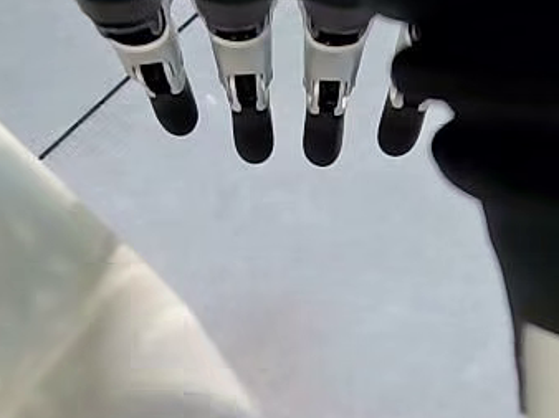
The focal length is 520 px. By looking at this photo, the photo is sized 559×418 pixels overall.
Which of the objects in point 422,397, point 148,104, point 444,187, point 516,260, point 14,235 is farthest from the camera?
point 148,104

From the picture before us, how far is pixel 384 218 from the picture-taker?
441mm

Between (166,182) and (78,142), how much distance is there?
10.8 cm

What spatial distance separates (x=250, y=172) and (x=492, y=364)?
0.863ft

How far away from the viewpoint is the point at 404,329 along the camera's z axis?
0.39 metres

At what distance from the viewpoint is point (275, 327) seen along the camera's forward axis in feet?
1.33

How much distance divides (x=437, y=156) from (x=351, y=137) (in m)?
0.41

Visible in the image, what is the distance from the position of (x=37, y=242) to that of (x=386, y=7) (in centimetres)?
15.9

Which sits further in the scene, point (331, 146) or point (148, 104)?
point (148, 104)

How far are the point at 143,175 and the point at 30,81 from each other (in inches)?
7.43

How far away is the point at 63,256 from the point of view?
0.20 metres

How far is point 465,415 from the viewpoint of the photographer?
354mm

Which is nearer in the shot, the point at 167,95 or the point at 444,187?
the point at 167,95

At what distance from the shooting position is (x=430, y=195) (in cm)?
44.5

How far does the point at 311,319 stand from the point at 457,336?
11.3 cm

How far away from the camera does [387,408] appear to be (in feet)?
1.19

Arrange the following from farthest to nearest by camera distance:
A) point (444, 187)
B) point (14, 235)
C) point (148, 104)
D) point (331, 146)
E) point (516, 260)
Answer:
point (148, 104)
point (444, 187)
point (331, 146)
point (14, 235)
point (516, 260)

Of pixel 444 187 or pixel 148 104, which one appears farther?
pixel 148 104

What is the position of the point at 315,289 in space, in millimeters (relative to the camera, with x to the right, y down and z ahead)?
(29, 67, 418)

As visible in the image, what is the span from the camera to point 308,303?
413 millimetres

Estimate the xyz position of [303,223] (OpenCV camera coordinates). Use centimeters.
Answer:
(2.1, 1.4, 45.1)

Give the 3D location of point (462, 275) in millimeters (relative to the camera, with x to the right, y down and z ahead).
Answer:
(146, 53, 406)

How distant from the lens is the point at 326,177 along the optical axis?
47.0 centimetres
